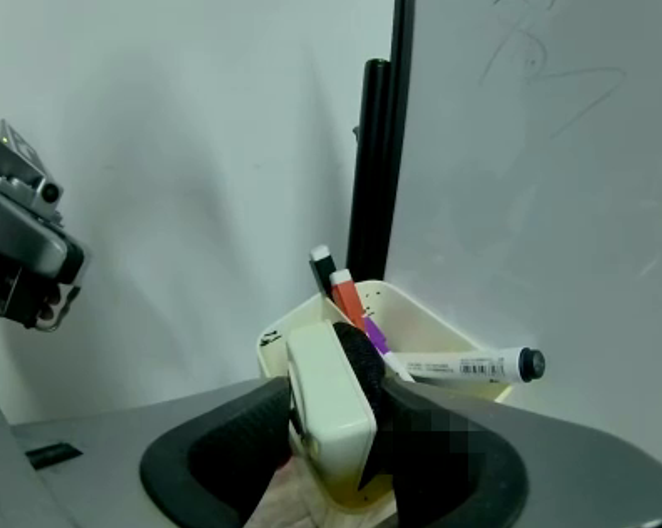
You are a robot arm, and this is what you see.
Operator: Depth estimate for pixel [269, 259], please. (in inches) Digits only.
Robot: 26.2
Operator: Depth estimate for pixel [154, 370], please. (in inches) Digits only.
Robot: 23.0
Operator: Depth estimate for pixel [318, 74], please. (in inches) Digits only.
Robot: 21.6
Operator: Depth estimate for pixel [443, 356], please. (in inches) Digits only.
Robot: 5.1
